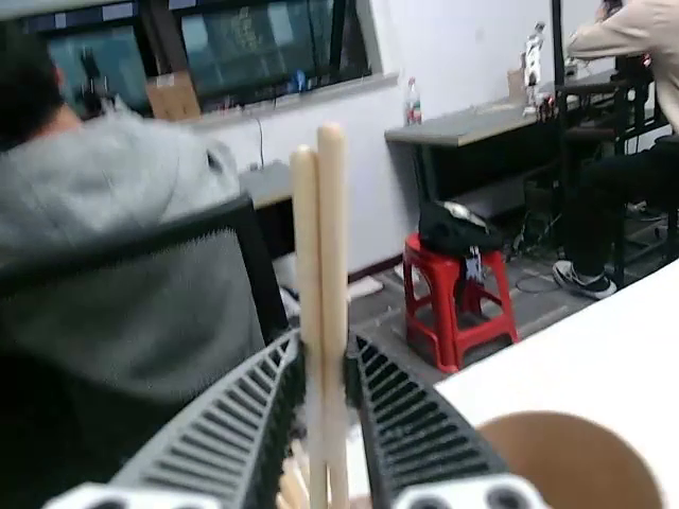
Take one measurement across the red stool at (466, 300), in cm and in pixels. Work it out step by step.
Physical span ≈ 39.3 cm
Opposite edges: (406, 304), (509, 298)
Span in pixels = √((509 − 406)² + (304 − 298)²) = 103 px
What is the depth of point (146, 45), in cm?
203.3
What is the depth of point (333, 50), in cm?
233.0
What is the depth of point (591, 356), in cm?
52.2
